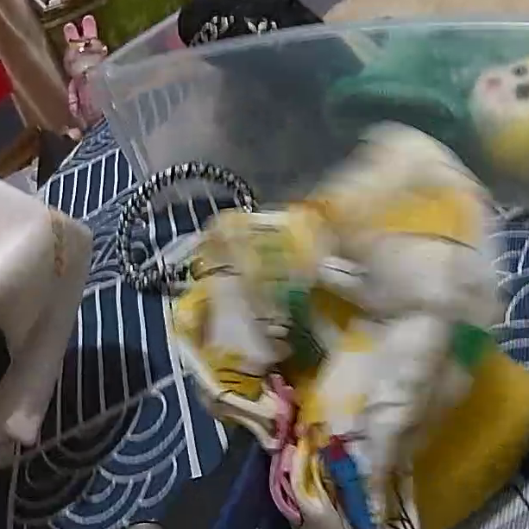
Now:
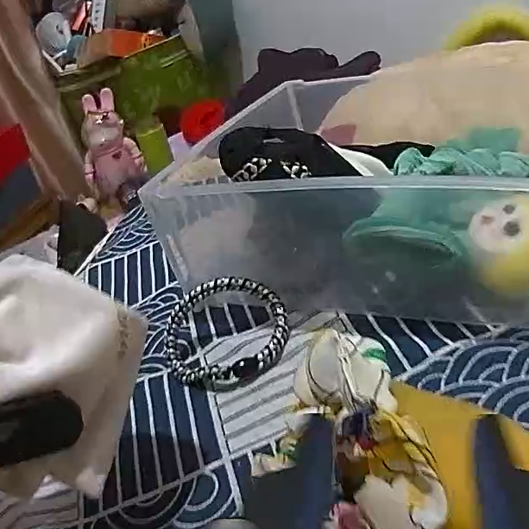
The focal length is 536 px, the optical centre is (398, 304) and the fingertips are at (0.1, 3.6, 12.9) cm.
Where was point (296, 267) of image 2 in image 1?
[269, 152]
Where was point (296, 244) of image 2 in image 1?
[269, 124]
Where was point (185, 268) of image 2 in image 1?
[145, 163]
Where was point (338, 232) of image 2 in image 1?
[317, 101]
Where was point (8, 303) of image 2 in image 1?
out of view
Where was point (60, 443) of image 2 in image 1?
out of view
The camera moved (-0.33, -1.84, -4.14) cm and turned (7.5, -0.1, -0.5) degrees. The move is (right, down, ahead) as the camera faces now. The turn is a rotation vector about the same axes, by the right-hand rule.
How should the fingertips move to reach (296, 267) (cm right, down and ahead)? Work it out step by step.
Match in image 1: (269, 152)
Lens distortion: too large to triangulate
Depth ≈ 24.2 cm
Right of the camera = (x - centre x) * depth / focal length = (296 - 398) * 24.2 / 536 = -4.6 cm
Down from the camera = (y - centre y) * depth / focal length = (267 - 304) * 24.2 / 536 = -1.7 cm
Offset = (right, down, depth) - fingertips = (-4.6, -1.7, 24.2) - (0.1, 3.6, 12.9) = (-4.7, -5.3, 11.3) cm
Between the fingers? no
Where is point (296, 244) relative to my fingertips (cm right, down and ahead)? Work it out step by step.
Match in image 1: (269, 124)
Lens distortion: too large to triangulate
Depth ≈ 23.1 cm
Right of the camera = (x - centre x) * depth / focal length = (296 - 398) * 23.1 / 536 = -4.4 cm
Down from the camera = (y - centre y) * depth / focal length = (244 - 304) * 23.1 / 536 = -2.6 cm
Offset = (right, down, depth) - fingertips = (-4.4, -2.6, 23.1) - (0.1, 3.6, 12.9) = (-4.5, -6.2, 10.2) cm
Between the fingers? no
